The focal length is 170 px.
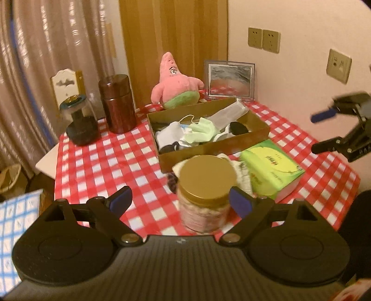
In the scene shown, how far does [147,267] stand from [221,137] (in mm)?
448

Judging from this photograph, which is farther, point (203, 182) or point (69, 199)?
point (69, 199)

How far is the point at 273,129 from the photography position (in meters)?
0.559

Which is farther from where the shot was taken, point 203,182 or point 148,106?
point 148,106

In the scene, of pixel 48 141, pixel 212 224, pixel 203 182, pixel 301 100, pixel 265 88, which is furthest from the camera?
pixel 48 141

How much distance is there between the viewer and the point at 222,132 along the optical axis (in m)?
0.548

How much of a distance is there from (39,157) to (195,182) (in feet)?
6.131

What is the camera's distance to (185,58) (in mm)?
706

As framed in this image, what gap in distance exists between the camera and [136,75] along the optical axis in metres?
0.654

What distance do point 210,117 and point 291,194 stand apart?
0.373 metres

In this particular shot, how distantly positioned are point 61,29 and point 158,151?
1391 mm

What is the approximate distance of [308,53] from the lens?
404mm

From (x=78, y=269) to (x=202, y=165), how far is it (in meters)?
0.255

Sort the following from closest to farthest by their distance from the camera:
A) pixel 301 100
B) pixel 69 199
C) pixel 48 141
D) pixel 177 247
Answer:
1. pixel 177 247
2. pixel 69 199
3. pixel 301 100
4. pixel 48 141

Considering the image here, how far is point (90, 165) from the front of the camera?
18.83 inches

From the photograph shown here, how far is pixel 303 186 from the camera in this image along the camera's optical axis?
14.42 inches

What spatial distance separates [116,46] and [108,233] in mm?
968

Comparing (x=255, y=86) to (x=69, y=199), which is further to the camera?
(x=255, y=86)

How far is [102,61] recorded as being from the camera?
4.078ft

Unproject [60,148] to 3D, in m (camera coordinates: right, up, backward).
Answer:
(-0.463, -0.005, -0.546)

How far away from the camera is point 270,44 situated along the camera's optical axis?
531 mm

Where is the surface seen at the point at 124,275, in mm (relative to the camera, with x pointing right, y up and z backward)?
(-18, -40, -41)

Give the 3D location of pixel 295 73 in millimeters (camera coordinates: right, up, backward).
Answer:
(423, 271, -494)
